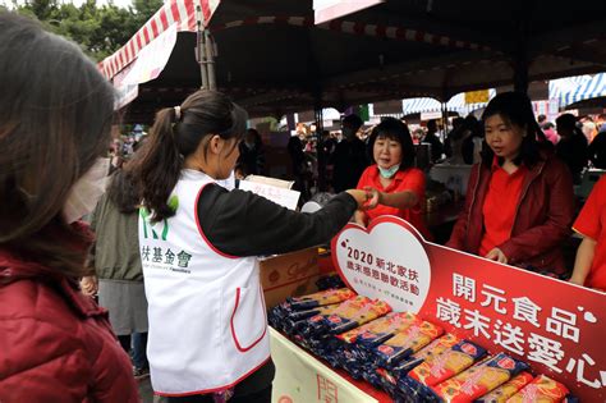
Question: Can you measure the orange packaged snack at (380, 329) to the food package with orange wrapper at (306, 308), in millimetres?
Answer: 257 millimetres

